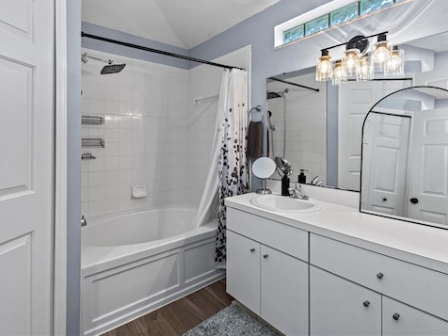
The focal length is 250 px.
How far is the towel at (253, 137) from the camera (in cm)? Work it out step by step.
Edge pixels: (255, 121), (254, 160)
Real span ≈ 35.1 cm
Span in pixels = sqrt((255 - 254)^2 + (160 - 121)^2) = 39 px
Depth = focal length * real span / span in pixels = 250 * 35.1 / 39 = 225.0 cm
